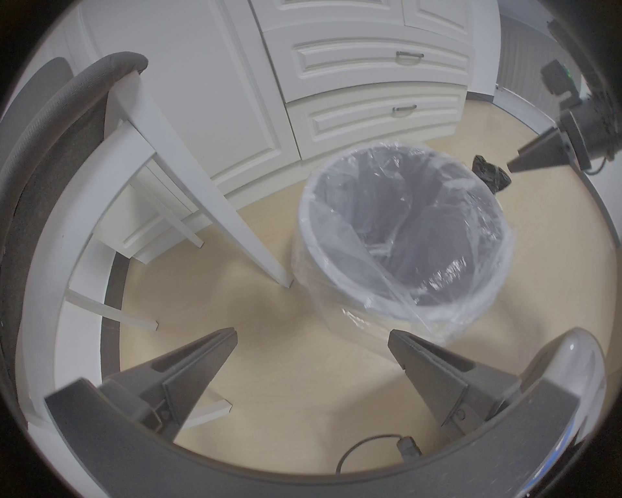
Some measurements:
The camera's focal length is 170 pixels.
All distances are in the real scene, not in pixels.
Operator: How far is the spot at (x=188, y=236) away from the spot at (x=363, y=355)? A rough figure will do. Answer in a sentence.
Robot: The Euclidean distance from the spot at (x=188, y=236) to the spot at (x=363, y=355) measures 0.59 meters.
Operator: Which has more distance from the camera: the spot at (x=430, y=164) or the spot at (x=188, y=236)? Answer in a sentence.
Robot: Checking the spot at (x=188, y=236) against the spot at (x=430, y=164), the farther from the camera turns out to be the spot at (x=188, y=236).
Operator: depth from camera for the spot at (x=267, y=376)
A rough figure will do. Answer in a sentence.
Robot: The z-distance from the camera to the spot at (x=267, y=376) is 0.30 meters.
Operator: Is it the case that the spot at (x=393, y=365) is closer to the camera than the spot at (x=319, y=111)? Yes or no?
Robot: yes
Operator: Farther one, the spot at (x=234, y=222) or the spot at (x=363, y=355)? Answer in a sentence.
Robot: For the spot at (x=234, y=222) versus the spot at (x=363, y=355), the deeper object is the spot at (x=363, y=355).
